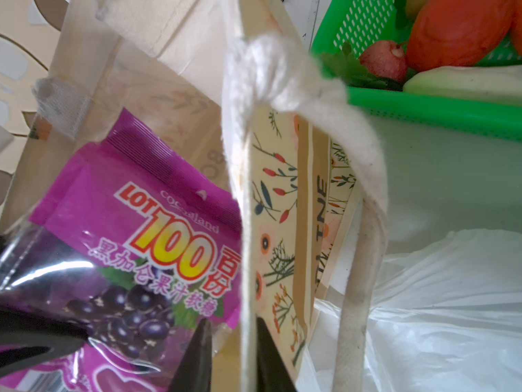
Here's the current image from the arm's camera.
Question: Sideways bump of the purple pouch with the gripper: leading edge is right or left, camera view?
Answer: left

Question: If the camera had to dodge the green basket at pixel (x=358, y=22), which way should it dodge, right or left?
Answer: left

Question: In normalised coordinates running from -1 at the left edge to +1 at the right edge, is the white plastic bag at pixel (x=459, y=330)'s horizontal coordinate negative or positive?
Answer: positive

